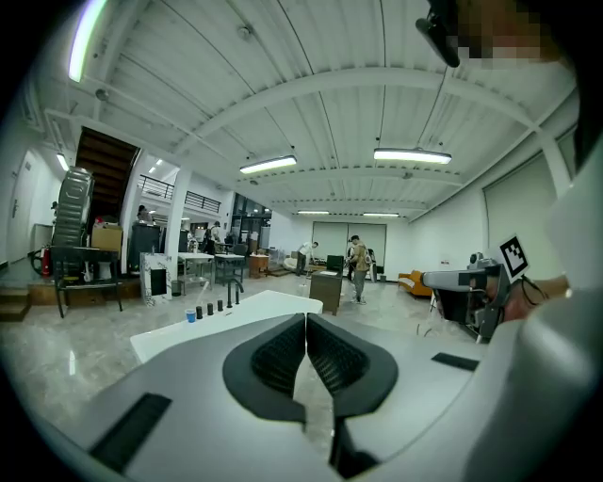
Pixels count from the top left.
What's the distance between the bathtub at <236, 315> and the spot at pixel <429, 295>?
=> About 449 cm
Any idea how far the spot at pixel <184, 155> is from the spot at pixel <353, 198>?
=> About 463 cm
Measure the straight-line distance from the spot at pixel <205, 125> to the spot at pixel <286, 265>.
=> About 496 cm
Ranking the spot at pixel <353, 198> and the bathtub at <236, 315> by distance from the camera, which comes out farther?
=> The spot at pixel <353, 198>
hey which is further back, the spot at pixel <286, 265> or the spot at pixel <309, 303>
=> The spot at pixel <286, 265>
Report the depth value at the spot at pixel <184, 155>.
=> About 218 cm
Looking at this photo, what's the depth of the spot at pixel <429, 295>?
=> About 299 cm
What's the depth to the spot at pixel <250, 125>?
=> About 174 cm
